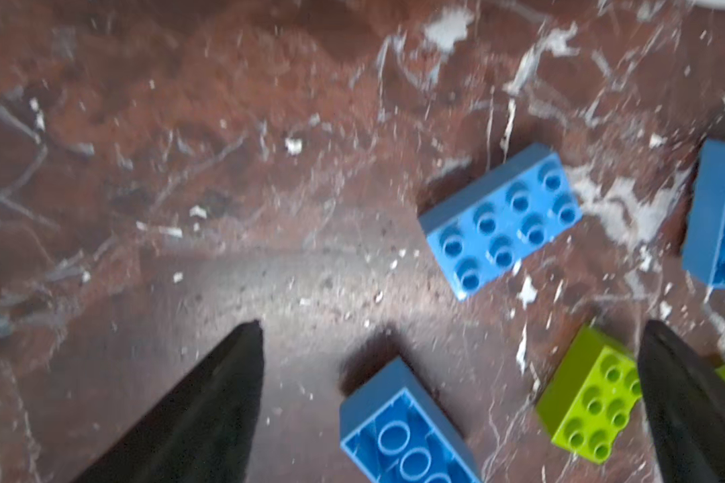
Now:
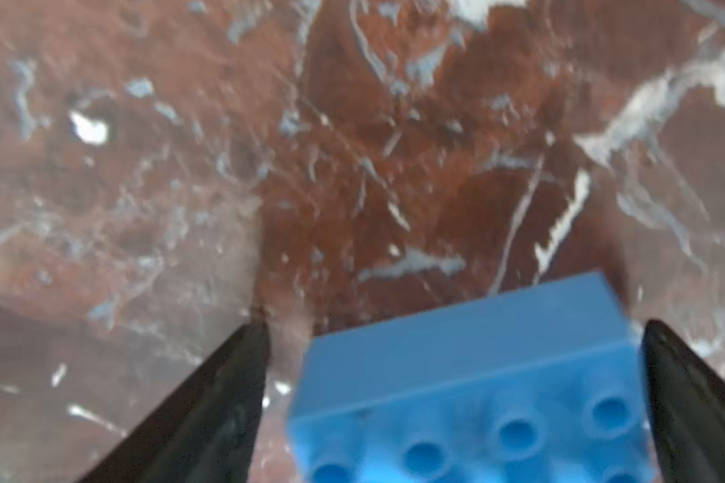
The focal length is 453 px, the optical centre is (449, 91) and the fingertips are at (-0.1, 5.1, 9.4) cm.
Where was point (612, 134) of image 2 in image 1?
[517, 80]
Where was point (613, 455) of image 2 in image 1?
[560, 201]
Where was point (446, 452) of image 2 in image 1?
[495, 221]
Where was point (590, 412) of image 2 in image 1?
[545, 184]
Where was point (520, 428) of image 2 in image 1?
[521, 201]
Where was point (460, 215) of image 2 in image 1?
[464, 136]
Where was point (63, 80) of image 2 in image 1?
[279, 126]
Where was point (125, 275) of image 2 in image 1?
[318, 215]
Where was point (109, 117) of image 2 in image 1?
[302, 138]
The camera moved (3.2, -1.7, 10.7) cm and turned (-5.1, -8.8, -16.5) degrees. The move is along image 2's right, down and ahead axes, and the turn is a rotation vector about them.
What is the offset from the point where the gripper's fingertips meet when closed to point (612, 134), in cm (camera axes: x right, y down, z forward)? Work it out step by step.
In image 1: (517, 80)
Lens distortion: small
Without the rotation = (517, 80) rotated by (5.1, 8.8, 16.5) degrees = (596, 70)
Disparity in y = 70 − 134 = -64 px
Pixels from centre = 70 − 91 = -21 px
Depth = (focal length × move down − pixels from centre × move ahead) ÷ disparity = (453 × (-1.7) − (-21) × 10.7) ÷ (-64) = (-770.1 − (-224.7)) ÷ (-64) = -545.4 ÷ (-64) = 8.5 cm
Right of the camera = (x − centre x) × depth ÷ focal length = (612 − 449) × 8.5 ÷ 453 = 3.1 cm
Down from the camera = (y − centre y) × depth ÷ focal length = (134 − 91) × 8.5 ÷ 453 = 0.8 cm
Offset = (right, down, depth) − fingertips = (3.1, 0.8, 8.5) − (-0.1, 5.1, 9.4) = (3.2, -4.3, -0.9) cm
If I closed now, would that point be between the fingertips? no
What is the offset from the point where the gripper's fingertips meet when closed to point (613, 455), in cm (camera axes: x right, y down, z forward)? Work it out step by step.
In image 1: (560, 201)
Lens distortion: small
Without the rotation = (560, 201) rotated by (5.1, 8.8, 16.5) degrees = (601, 201)
Disparity in y = 201 − 455 = -254 px
Pixels from centre = 201 − 91 = 110 px
Depth = (focal length × move down − pixels from centre × move ahead) ÷ disparity = (453 × (-1.7) − 110 × 10.7) ÷ (-254) = (-770.1 − 1177) ÷ (-254) = -1947.1 ÷ (-254) = 7.7 cm
Right of the camera ≈ 2.8 cm
Down from the camera ≈ 5.8 cm
Offset = (right, down, depth) − fingertips = (2.8, 5.8, 7.7) − (-0.1, 5.1, 9.4) = (2.9, 0.7, -1.7) cm
If I closed now, would that point be between the fingertips? maybe
